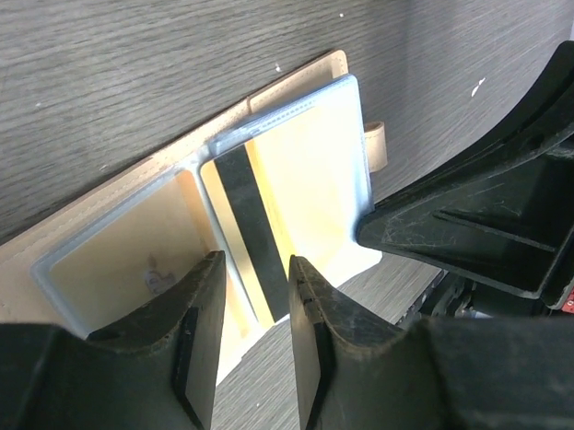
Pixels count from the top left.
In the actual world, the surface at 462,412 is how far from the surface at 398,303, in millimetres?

293 millimetres.

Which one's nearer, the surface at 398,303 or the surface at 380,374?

The surface at 380,374.

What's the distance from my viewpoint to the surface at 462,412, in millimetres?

30 millimetres.

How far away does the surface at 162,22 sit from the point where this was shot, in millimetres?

115 millimetres.

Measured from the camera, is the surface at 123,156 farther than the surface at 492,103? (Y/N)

N.

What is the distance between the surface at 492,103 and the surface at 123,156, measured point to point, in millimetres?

334 millimetres.

